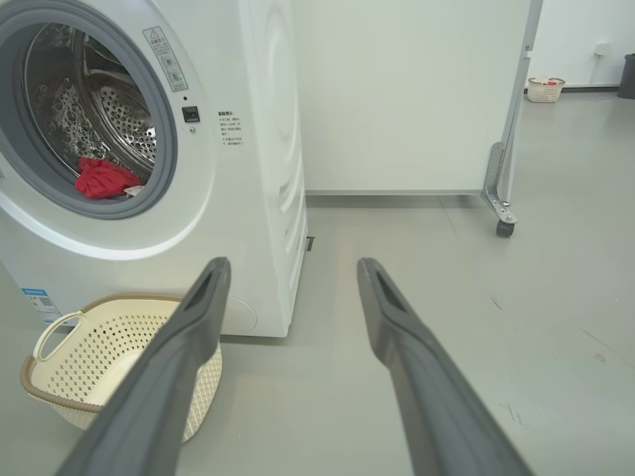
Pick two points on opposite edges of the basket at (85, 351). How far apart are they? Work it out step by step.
Real size ≈ 22.3 cm
Edges: (48, 402), (128, 294)
Size in the image = √((128 - 48)² + (402 - 294)²) = 134 px
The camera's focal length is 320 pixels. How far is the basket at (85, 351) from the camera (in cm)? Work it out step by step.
Depth = focal length · real size / size in the image = 320 · 22.3 / 134 = 53.3 cm
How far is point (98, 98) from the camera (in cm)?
70.6
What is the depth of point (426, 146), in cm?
94.3
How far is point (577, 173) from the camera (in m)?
1.199
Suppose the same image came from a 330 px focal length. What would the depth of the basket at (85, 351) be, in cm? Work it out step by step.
Depth = focal length · real size / size in the image = 330 · 22.3 / 134 = 54.9 cm
